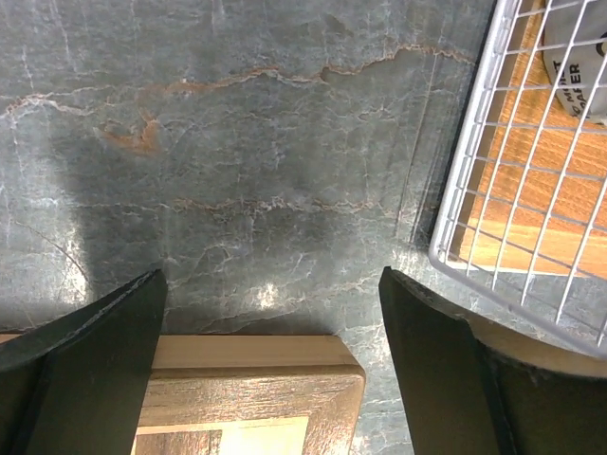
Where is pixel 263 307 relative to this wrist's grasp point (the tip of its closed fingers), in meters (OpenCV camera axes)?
(-0.005, 0.014, 0.017)

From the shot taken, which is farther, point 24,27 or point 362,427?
point 362,427

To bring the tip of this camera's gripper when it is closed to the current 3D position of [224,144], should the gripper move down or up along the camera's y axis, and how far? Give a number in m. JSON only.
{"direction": "up", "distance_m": 0.048}

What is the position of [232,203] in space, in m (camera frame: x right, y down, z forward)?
(-0.026, -0.009, 0.150)

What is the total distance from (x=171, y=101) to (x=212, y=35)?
0.084 feet

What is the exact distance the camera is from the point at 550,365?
6.7cm

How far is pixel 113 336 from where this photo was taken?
9.8cm

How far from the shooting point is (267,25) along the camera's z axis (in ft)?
0.45

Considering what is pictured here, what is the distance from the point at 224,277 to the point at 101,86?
79 millimetres

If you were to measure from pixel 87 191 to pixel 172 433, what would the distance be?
0.09 metres

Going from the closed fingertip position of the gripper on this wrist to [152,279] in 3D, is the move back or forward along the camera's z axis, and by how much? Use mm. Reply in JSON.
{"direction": "back", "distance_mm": 18}

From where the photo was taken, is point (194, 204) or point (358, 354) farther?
point (358, 354)

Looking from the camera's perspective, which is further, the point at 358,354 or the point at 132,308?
the point at 358,354

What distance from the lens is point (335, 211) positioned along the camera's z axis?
164mm

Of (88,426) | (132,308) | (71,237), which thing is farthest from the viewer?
(71,237)

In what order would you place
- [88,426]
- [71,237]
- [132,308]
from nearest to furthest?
[88,426] → [132,308] → [71,237]

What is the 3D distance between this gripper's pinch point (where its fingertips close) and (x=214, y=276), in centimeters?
2.4

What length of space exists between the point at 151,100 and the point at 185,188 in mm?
31

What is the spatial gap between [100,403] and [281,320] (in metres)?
0.09

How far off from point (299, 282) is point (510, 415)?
105 millimetres

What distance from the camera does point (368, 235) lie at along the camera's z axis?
172 mm

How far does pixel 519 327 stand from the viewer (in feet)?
0.70

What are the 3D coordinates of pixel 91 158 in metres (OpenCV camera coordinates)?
(-0.070, -0.023, 0.131)

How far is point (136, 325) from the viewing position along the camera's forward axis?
0.12 meters

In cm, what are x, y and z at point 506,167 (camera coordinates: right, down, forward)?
(8.0, -2.4, 16.7)

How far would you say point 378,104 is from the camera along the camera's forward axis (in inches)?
6.17

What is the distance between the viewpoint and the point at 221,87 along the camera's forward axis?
13.7 cm
